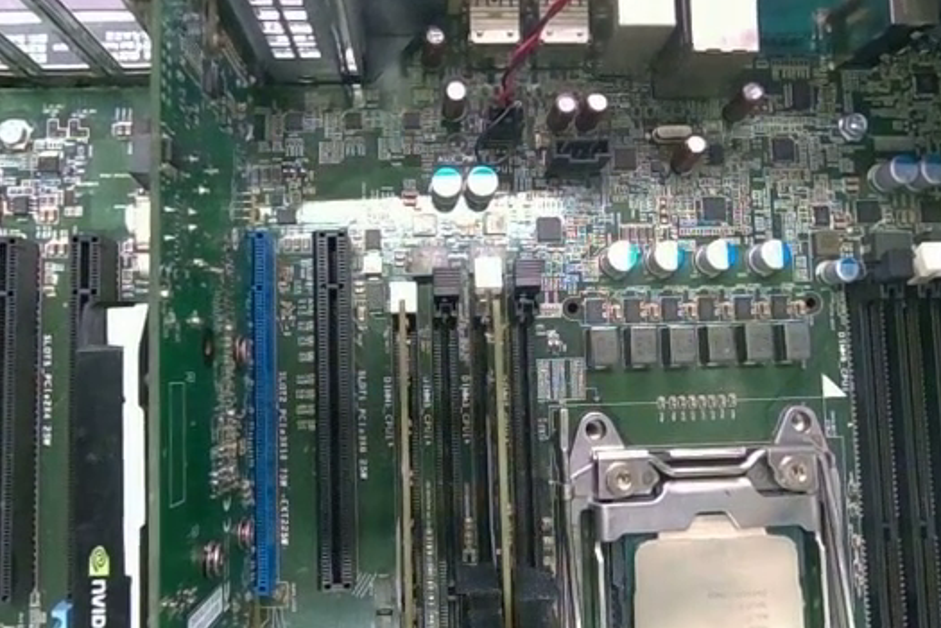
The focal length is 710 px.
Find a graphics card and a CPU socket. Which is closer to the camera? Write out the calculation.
Graphics card: pixel (106, 605), depth: about 11.3 cm
CPU socket: pixel (723, 587), depth: about 17.9 cm
Comparison: 11.3 < 17.9
Answer: graphics card
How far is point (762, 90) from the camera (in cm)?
18.6
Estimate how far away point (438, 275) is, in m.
0.17
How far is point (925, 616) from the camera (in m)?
0.19
